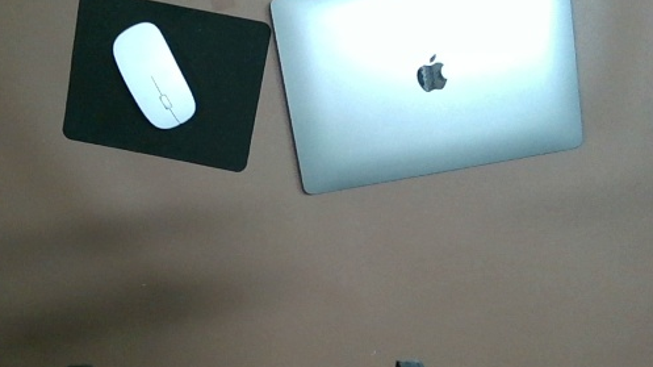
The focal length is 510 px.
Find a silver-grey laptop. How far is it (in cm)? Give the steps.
Position in the image: (440, 67)
Opposite edges: (286, 96), (573, 44)
Apparent size = sqrt((573 - 286)^2 + (96 - 44)^2) = 292 px
Physical size: about 30.0 cm
Depth = focal length * physical size / apparent size = 510 * 30.0 / 292 = 52.4 cm
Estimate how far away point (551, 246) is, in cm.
56.2
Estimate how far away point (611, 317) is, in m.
0.573
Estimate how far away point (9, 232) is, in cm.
58.3
